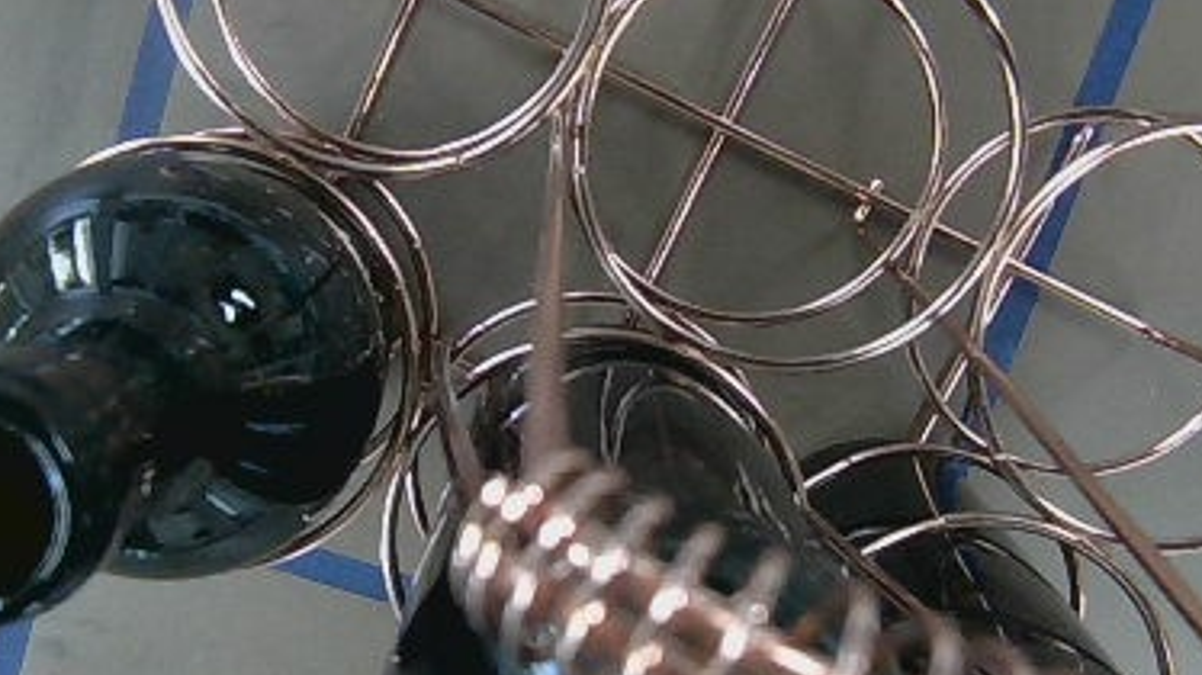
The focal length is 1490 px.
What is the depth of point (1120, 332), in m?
0.404
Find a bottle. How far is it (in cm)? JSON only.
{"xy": [152, 396], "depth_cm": 18.6}
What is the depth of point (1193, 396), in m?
0.408
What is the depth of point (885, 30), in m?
0.384
